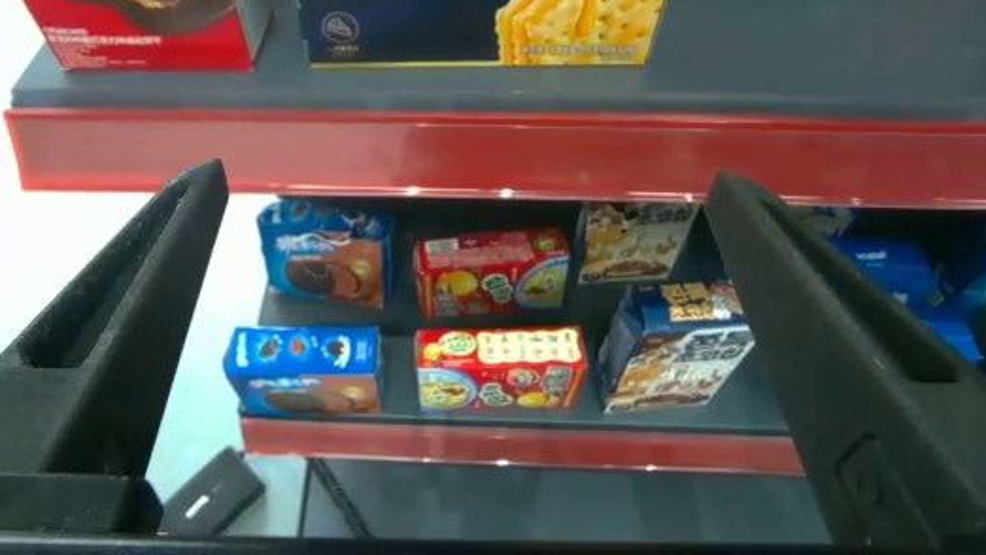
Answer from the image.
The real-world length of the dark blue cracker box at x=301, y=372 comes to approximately 0.125 metres.
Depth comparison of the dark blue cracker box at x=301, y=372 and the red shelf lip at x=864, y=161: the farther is the dark blue cracker box.
